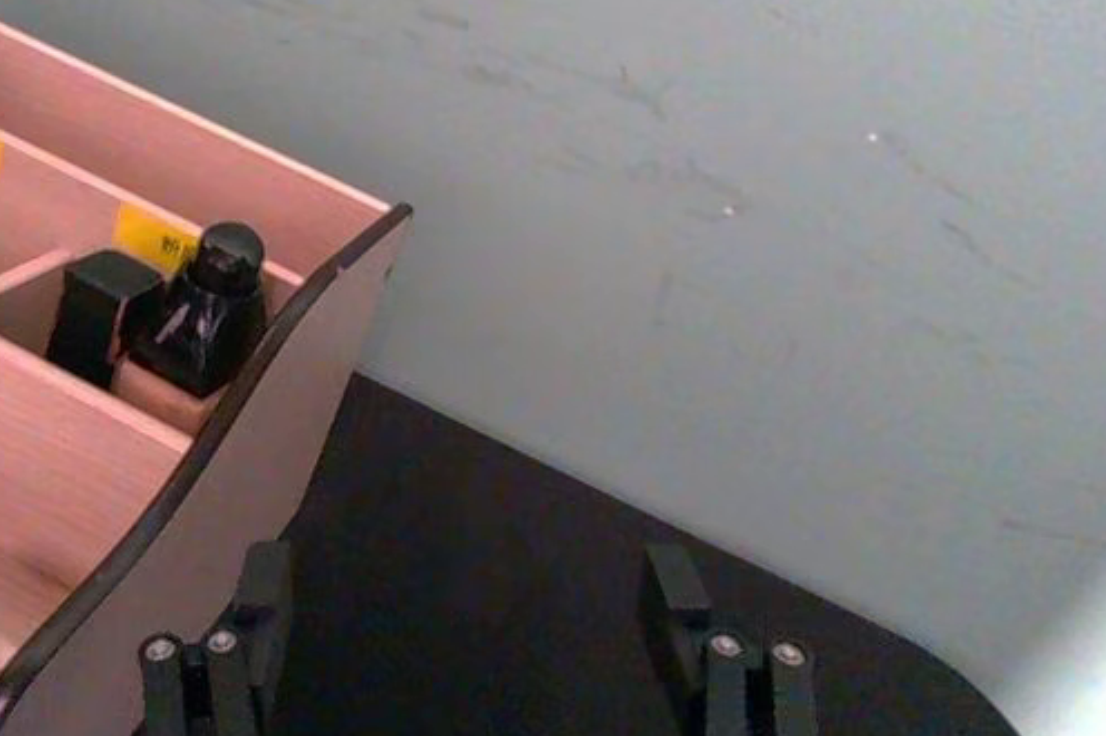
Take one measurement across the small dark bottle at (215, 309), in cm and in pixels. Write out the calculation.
Actual size ≈ 4.1 cm
Edges: (172, 380), (259, 239)
Size in pixels = √((259 − 172)² + (380 − 239)²) = 166 px
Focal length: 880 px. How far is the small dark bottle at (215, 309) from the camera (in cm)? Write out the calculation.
Depth = focal length × actual size ÷ size in pixels = 880 × 4.1 ÷ 166 = 21.7 cm
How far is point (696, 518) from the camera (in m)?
0.439
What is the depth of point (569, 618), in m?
0.353
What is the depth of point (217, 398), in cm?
22.3
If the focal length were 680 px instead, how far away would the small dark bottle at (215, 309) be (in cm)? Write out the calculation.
Depth = focal length × actual size ÷ size in pixels = 680 × 4.1 ÷ 166 = 16.8 cm
